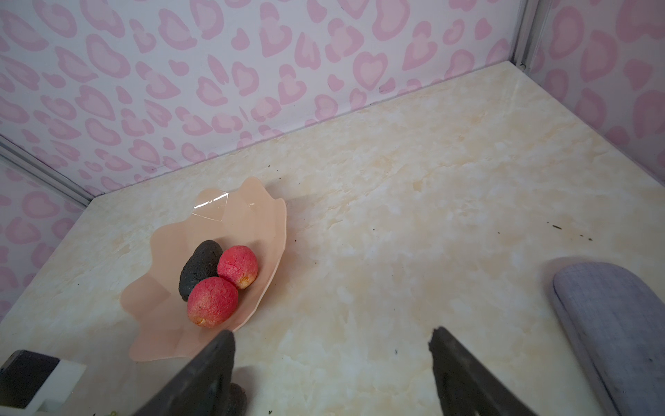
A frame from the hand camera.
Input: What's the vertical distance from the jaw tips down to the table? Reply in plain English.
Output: I'd estimate 18.5 cm.
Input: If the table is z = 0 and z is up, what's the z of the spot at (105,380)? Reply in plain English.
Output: It's 0.0 cm up.
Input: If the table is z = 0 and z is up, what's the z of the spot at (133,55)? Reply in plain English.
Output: Its height is 22.7 cm.
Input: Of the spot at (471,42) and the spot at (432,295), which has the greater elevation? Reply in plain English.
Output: The spot at (471,42) is higher.
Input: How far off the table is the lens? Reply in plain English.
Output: The camera is at 28.5 cm.
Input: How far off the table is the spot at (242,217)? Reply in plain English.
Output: Its height is 2.5 cm.
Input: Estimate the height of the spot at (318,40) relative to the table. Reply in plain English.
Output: Its height is 13.5 cm.
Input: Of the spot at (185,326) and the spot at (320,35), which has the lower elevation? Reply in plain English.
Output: The spot at (185,326) is lower.
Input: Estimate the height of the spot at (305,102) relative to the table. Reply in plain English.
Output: Its height is 3.4 cm.
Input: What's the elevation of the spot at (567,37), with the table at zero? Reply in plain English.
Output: Its height is 3.4 cm.
